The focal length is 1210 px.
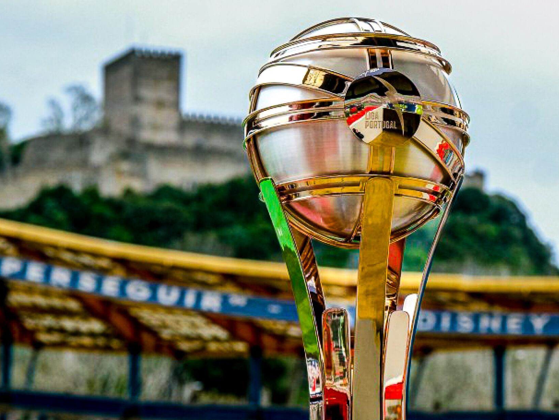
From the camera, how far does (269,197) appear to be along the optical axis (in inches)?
140

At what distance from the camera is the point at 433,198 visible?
3588mm

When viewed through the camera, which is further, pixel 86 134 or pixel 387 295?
pixel 86 134

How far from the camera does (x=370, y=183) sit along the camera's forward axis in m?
3.33

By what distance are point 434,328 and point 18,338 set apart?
7942 mm

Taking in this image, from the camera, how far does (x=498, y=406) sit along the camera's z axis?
1622 centimetres

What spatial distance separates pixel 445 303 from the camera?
16058mm

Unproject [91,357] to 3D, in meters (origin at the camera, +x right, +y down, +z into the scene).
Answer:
(-5.88, 4.60, 37.90)

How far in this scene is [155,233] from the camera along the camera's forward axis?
5693 centimetres

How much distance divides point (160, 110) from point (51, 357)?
3859 centimetres

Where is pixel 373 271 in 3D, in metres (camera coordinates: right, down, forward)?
(0.25, 0.17, 3.25)

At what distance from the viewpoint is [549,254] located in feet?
207

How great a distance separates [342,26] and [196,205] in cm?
5929

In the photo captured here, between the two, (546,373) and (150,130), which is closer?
(546,373)

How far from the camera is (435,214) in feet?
12.1

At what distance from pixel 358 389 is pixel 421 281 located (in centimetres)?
47

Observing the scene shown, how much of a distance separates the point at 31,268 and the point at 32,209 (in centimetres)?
4811

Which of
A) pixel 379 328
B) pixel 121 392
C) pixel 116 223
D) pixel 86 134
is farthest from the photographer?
pixel 86 134

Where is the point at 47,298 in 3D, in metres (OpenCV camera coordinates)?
(-3.20, 1.22, 16.70)

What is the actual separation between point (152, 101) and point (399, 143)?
73.1 m

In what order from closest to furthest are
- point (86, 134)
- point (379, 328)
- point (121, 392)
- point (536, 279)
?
point (379, 328) → point (536, 279) → point (121, 392) → point (86, 134)

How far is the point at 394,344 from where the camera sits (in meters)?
3.36

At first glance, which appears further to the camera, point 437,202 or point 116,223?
point 116,223
